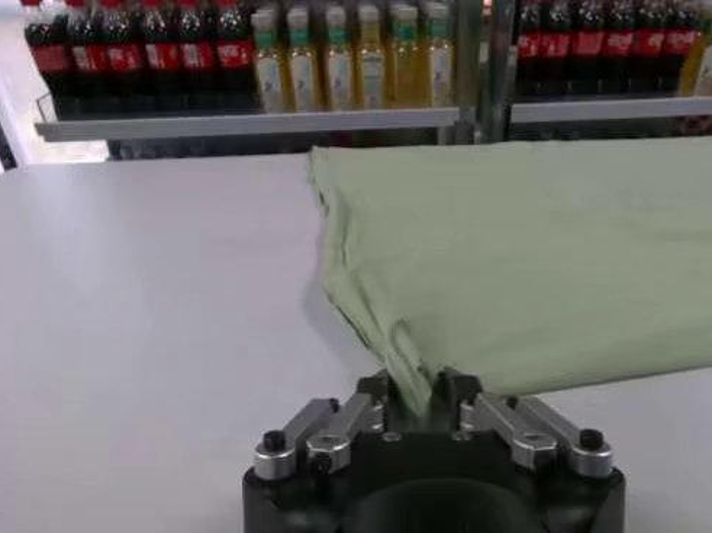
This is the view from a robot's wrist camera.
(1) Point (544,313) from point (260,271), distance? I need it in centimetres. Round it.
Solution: 20
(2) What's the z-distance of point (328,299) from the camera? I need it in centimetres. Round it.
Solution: 32
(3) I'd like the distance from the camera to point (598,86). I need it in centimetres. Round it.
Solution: 106
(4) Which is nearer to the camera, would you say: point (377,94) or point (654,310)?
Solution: point (654,310)
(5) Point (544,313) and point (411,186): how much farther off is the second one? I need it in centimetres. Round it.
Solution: 17
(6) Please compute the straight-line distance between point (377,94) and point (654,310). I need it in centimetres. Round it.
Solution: 86
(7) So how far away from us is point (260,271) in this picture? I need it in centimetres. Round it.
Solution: 35
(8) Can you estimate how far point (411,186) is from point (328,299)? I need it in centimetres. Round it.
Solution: 19
